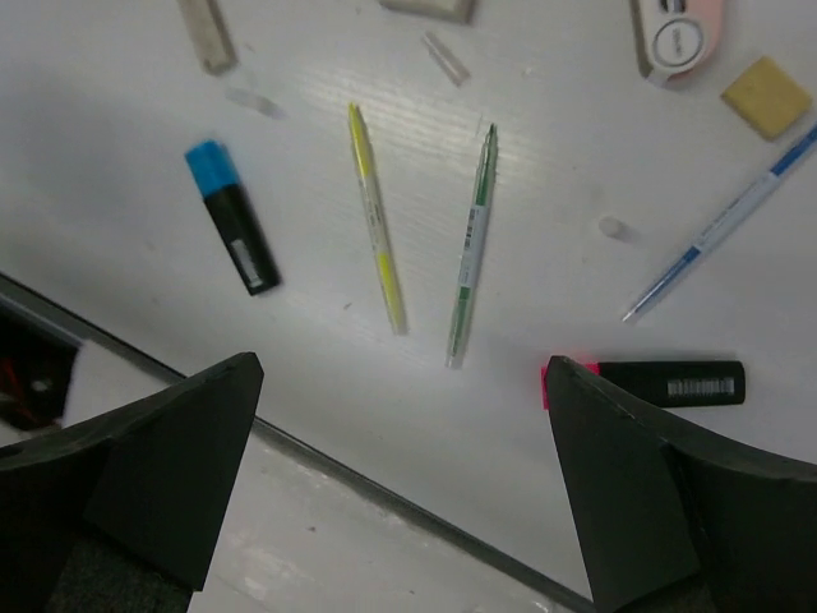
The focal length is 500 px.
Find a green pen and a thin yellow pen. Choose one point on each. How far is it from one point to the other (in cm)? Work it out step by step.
Green pen: pixel (487, 178), depth ≈ 28.8 cm
Thin yellow pen: pixel (364, 160), depth ≈ 30.5 cm
Difference across the image ≈ 7.4 cm
Depth difference = 30.5 - 28.8 = 1.7 cm
Straight-line distance = sqrt(difference across the image^2 + depth difference^2) = sqrt(7.4^2 + 1.7^2) = 7.6 cm
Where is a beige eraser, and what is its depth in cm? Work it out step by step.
Pixel: (764, 95)
Opposite edges: (742, 74), (793, 121)
Apparent span = sqrt((793 - 742)^2 + (121 - 74)^2) = 69 px
Real span ≈ 3.2 cm
Depth = focal length * real span / apparent span = 500 * 3.2 / 69 = 23.2 cm
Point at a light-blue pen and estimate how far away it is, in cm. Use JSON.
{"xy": [744, 204], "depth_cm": 25.2}
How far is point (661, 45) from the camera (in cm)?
23.1
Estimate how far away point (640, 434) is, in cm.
8.6
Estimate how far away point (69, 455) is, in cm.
7.4
